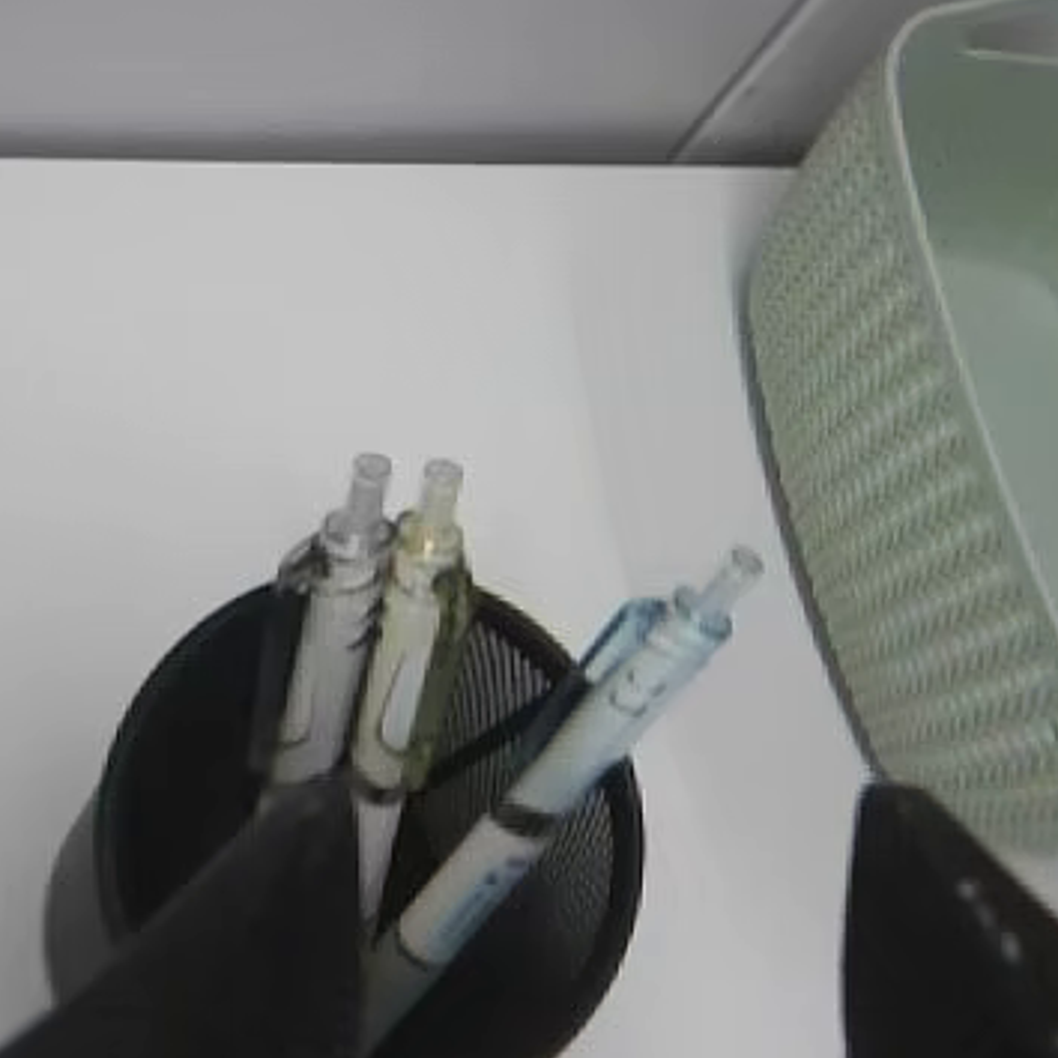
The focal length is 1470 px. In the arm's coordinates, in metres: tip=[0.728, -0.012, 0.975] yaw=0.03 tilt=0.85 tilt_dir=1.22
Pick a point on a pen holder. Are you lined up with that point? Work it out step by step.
Pen holder: at (527, 981)
Spot straight below the gripper: (200, 1043)
Gap right in the image ≈ 0.038 m
Gap up in the image ≈ 0.007 m
Image right, in the arm's axes = (cos(yaw), sin(yaw)) = (cos(0.03), sin(0.03)) = (1.000, 0.030)
Image up, in the arm's axes = (-sin(yaw), cos(yaw)) = (-0.030, 1.000)
Move = gap right × image right + gap up × image up = 0.038 × (1.000, 0.030) + 0.007 × (-0.030, 1.000) = (0.038, 0.008) m
Target = tip + move = (0.728, -0.012) + (0.038, 0.008) = (0.766, -0.004) m
Distance to move = √(0.038² + 0.008²) = 0.039 m
Lined up (within 0.02 m)? 0.039 ≥ 0.02, so no
